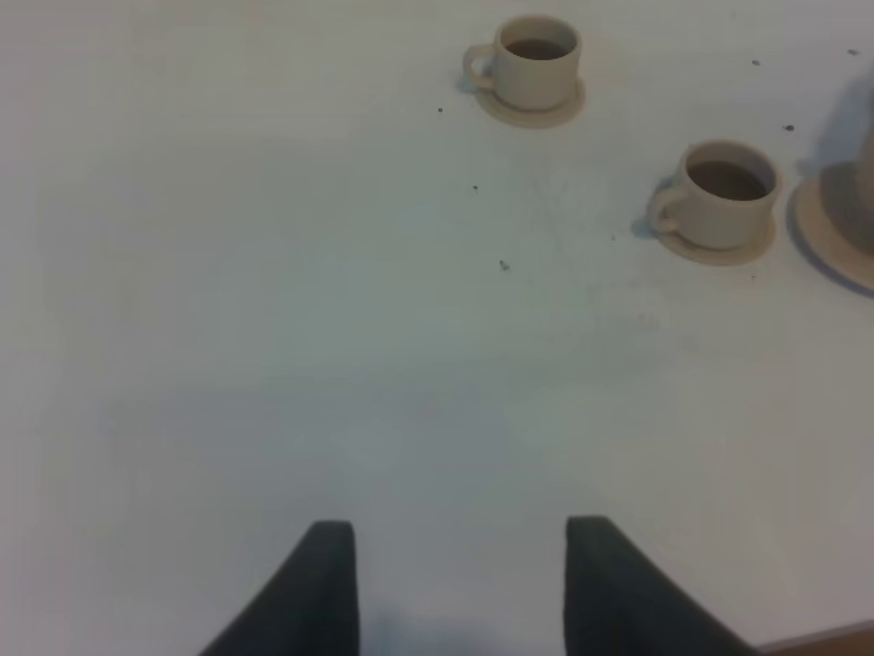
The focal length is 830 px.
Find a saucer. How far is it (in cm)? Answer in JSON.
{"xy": [560, 115], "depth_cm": 55.8}
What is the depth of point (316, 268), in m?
0.464
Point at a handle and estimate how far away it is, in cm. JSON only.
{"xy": [660, 219], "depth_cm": 46.9}
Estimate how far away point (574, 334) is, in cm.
43.5
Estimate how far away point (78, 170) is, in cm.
51.5
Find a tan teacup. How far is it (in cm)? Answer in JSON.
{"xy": [533, 53], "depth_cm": 56.2}
